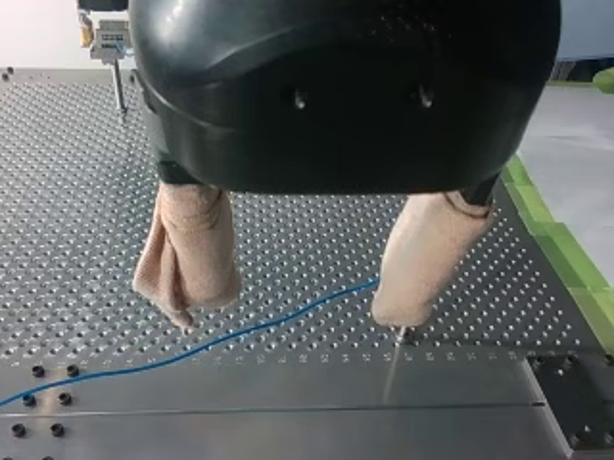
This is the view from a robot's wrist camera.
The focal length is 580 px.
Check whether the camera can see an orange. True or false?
False
Is it the spot at pixel x=118, y=284 or the spot at pixel x=605, y=115 that's closer to the camera?
The spot at pixel x=118, y=284
Now find how far the spot at pixel x=611, y=135 is from the spot at pixel x=233, y=428. [cm]
81.2 cm
Is a thin metal post in the frame? True or false?
True
